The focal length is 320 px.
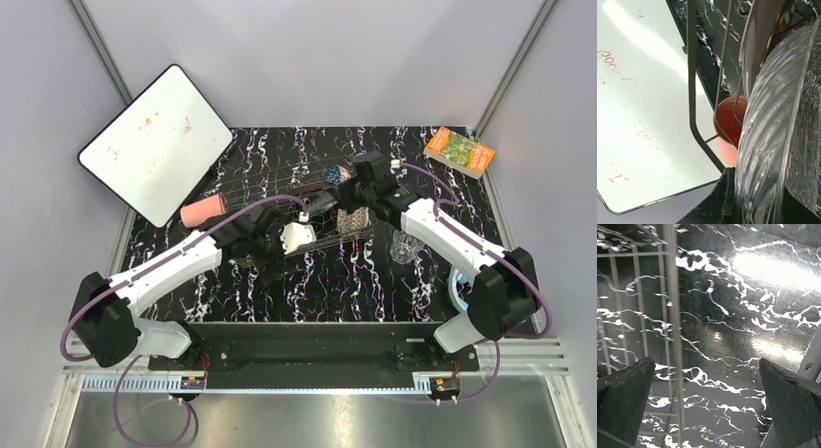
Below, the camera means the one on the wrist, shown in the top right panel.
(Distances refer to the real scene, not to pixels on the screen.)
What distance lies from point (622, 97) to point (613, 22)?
130 mm

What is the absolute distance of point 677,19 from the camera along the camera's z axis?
1.869ft

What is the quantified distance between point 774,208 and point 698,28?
498mm

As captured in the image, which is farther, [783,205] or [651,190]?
[651,190]

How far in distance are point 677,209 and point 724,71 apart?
374 millimetres

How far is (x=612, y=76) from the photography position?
1.982 feet

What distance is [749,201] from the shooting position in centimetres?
10.7

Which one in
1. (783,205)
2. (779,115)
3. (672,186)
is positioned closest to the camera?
(783,205)

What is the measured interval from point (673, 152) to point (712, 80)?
0.528ft

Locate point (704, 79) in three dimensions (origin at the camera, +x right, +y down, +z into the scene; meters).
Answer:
(-0.007, -0.059, 0.598)

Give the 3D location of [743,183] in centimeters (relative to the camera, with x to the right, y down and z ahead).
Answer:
(1.2, 2.6, 11.2)

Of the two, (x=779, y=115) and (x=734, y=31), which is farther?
(x=734, y=31)

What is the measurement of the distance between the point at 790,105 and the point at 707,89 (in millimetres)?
488

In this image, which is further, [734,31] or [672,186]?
[672,186]

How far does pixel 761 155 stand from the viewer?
0.368ft

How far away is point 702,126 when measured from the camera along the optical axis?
62.0 centimetres

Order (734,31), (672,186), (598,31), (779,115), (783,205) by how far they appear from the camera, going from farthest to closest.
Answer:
(672,186) → (598,31) → (734,31) → (779,115) → (783,205)

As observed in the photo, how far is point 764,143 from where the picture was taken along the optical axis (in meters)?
0.11

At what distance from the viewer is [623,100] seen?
616 mm

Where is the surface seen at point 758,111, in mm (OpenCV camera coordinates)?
(20, 0, 124)

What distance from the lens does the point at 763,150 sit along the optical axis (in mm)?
113

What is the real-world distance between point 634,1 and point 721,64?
0.18 metres

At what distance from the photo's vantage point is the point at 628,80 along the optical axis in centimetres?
60.3
